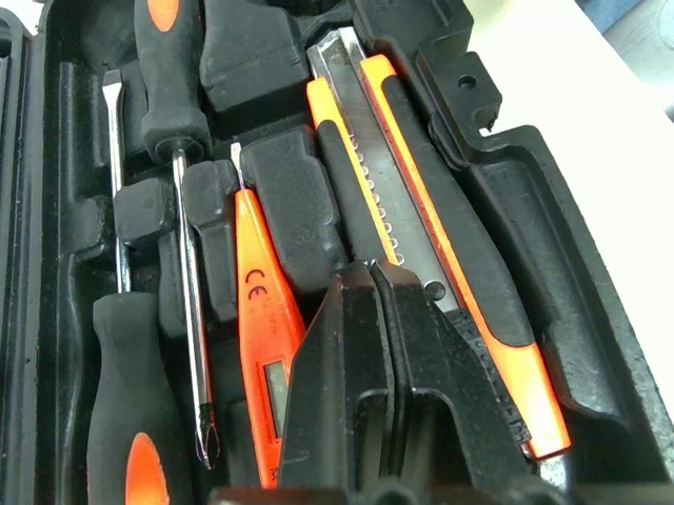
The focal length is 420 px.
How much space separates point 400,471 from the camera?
0.206 ft

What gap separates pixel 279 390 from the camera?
0.100 meters

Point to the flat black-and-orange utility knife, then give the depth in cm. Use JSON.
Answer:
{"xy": [442, 233], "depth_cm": 10.9}

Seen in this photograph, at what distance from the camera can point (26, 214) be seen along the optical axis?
0.130 meters

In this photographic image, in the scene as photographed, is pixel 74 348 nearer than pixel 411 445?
No

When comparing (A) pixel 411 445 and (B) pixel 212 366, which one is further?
(B) pixel 212 366

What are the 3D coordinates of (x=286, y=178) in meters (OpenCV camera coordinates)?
(-0.014, -0.021, 0.120)

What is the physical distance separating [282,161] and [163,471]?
0.087 m

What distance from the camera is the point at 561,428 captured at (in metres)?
0.090

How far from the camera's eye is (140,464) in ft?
0.322

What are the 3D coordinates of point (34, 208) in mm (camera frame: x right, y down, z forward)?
(-95, -14, 129)

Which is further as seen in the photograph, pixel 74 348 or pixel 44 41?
pixel 44 41

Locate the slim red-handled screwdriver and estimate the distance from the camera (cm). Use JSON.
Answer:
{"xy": [264, 317], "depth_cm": 10.7}

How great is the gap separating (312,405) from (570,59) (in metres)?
0.144

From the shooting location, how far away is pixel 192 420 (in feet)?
0.359

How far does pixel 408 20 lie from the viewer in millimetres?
132

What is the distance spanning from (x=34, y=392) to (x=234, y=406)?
5.2 cm

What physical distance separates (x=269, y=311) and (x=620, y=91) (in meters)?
0.130

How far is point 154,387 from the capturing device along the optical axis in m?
0.109
